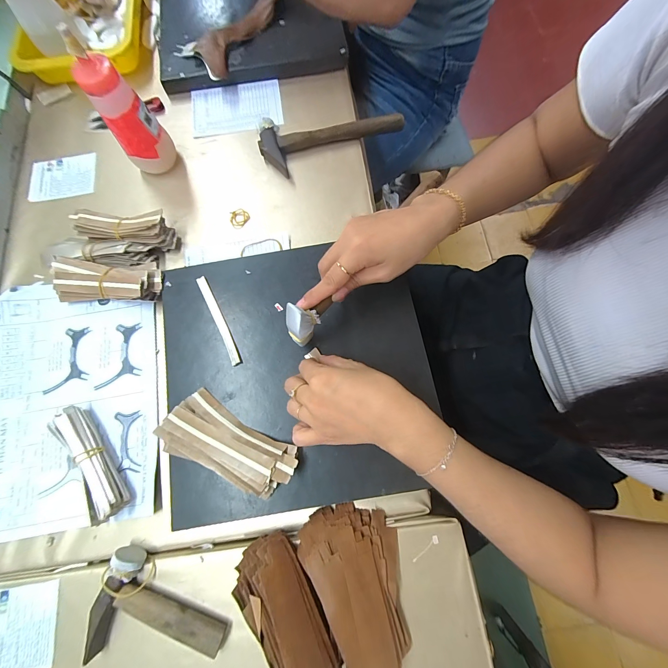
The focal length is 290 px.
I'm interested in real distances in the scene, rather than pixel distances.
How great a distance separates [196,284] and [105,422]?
0.197m

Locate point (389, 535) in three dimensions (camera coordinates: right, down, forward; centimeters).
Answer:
(5.8, 21.0, 30.5)

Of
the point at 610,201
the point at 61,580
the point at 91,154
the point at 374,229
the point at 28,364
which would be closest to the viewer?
the point at 610,201

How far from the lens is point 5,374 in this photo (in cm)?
36.6

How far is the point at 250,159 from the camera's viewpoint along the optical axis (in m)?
0.444

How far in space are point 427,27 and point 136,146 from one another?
20.76 inches

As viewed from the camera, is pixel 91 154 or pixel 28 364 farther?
pixel 91 154

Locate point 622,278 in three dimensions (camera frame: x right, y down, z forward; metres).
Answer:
(0.188, -0.036, 0.191)

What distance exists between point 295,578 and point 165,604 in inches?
5.42

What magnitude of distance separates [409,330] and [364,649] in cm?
30.2

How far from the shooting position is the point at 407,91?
0.570 metres

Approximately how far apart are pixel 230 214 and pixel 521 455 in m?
0.489

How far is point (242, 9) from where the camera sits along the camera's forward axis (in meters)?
0.503

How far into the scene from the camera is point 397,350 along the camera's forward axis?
1.135 ft

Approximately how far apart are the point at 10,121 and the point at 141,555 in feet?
2.114

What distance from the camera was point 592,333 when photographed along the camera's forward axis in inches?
8.25

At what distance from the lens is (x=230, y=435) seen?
30.7 cm

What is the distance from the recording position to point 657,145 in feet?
0.484

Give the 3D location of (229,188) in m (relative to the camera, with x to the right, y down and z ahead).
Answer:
(-0.154, -0.213, 0.431)

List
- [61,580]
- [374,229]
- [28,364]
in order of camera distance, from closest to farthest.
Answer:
1. [374,229]
2. [61,580]
3. [28,364]

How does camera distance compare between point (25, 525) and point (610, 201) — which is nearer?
point (610, 201)

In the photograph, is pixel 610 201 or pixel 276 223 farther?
pixel 276 223

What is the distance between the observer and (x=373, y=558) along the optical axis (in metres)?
0.287
